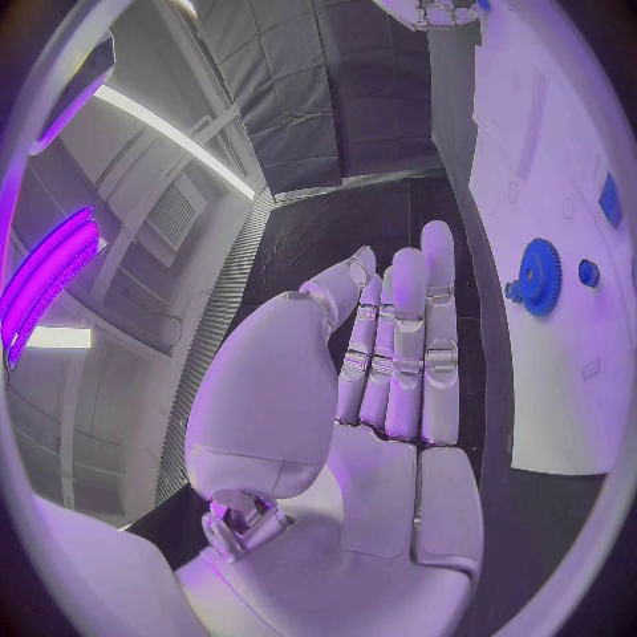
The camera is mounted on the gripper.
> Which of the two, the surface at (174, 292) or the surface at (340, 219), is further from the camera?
surface at (174, 292)
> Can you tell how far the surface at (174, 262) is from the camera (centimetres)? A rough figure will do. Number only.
157
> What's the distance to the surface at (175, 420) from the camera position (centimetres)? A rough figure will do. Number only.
118
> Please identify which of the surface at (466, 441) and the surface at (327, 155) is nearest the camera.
surface at (466, 441)
